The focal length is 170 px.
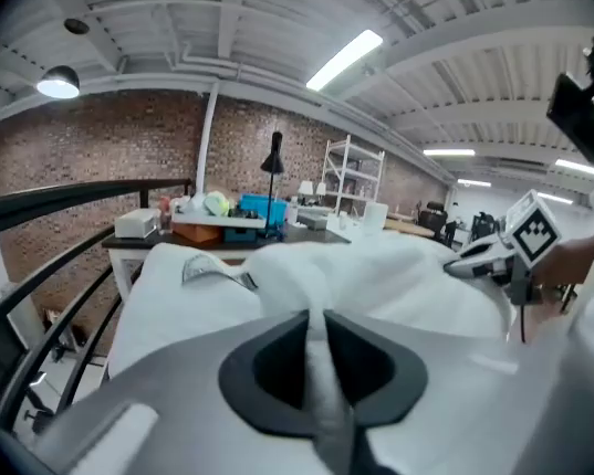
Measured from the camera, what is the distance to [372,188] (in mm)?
3361

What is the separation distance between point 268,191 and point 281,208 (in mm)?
1934

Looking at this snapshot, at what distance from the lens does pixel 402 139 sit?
307.1cm

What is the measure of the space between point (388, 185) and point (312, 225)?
3791mm

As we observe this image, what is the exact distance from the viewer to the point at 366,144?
3.311 m

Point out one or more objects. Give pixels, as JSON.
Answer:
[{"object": "white pillowcase", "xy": [311, 281]}]

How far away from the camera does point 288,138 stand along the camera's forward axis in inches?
107.01

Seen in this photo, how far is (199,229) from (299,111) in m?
3.009

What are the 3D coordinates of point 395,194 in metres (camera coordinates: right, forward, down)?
(2.693, 4.047, -1.164)

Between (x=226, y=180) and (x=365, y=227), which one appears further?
(x=226, y=180)

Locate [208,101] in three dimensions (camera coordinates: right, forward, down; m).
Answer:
(-1.470, 2.063, -2.154)

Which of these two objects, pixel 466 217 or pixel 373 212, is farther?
pixel 466 217

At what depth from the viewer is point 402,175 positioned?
3954 millimetres

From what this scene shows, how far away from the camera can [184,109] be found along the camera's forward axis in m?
1.973

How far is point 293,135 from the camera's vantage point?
107.62 inches

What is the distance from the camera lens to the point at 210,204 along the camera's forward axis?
26.13 inches

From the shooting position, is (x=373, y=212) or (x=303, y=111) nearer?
(x=373, y=212)

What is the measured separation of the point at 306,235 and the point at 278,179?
2218 mm
